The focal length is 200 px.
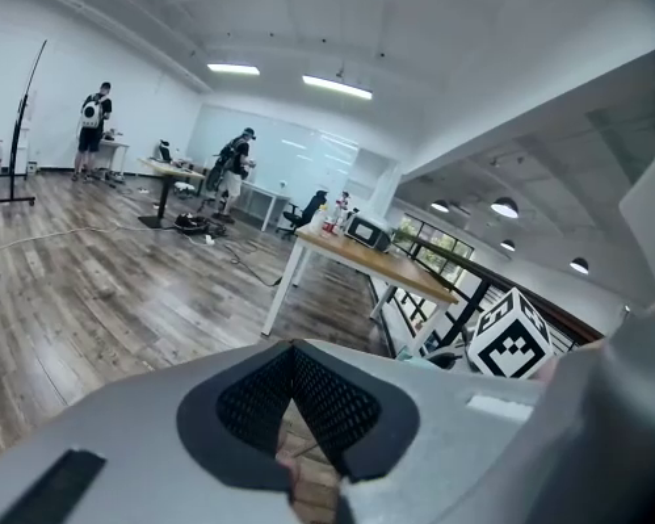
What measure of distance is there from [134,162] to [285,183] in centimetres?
364.0

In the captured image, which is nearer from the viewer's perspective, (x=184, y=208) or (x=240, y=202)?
(x=184, y=208)

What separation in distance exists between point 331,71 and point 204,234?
400.5cm

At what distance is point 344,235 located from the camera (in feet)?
5.205

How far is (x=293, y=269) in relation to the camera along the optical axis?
3.757ft

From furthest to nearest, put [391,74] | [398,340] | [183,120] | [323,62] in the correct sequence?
[183,120], [323,62], [391,74], [398,340]

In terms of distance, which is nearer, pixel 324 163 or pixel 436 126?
pixel 436 126

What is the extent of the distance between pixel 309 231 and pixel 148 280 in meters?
1.239

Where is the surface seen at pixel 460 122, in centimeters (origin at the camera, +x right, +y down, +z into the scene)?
(170.2, -163.2, 192.9)

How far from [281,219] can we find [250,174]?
1.370 metres

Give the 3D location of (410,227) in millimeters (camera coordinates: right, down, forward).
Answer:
(2897, -1140, 6759)

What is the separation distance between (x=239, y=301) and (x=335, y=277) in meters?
1.676

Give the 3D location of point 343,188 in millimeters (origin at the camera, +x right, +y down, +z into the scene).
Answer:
(367, -1574, 4123)

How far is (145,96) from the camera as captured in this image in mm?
2261

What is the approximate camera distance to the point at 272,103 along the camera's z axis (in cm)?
366.7

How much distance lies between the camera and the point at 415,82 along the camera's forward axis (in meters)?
2.536

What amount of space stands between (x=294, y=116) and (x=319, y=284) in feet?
12.515

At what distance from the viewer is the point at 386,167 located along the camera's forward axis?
4.356m

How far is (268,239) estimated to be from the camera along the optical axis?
10.659 ft

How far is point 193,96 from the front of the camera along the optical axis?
3407mm

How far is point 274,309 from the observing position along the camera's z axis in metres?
1.233

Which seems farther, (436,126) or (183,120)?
(183,120)

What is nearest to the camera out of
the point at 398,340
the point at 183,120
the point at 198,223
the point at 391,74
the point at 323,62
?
the point at 398,340
